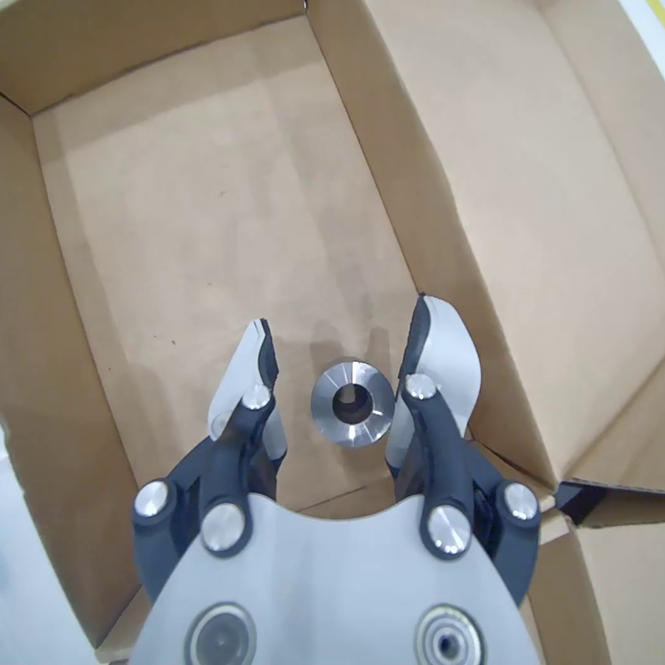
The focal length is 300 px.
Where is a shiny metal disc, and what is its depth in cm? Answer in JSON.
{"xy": [352, 398], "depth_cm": 13.7}
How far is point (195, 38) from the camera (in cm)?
18.3
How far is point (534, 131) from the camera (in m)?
0.161
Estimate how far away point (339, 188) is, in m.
0.189
